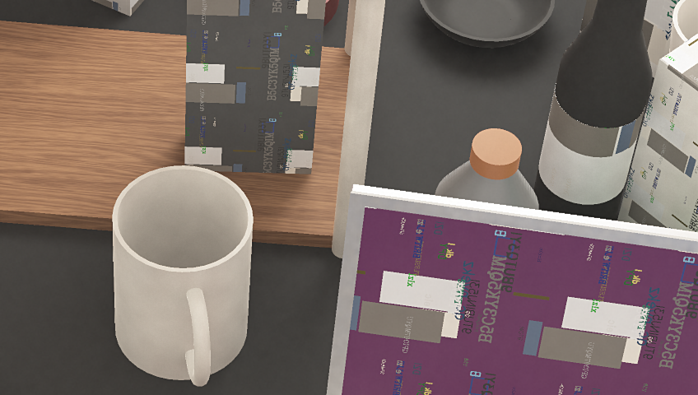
- distance camera to point (659, 158) (m): 1.3
- Distance (point (39, 152), the mug located at (182, 301)) (m): 0.2
- farther from lens, point (553, 232) or point (338, 155): point (338, 155)
- measured depth of the mug located at (182, 301) (m): 1.2
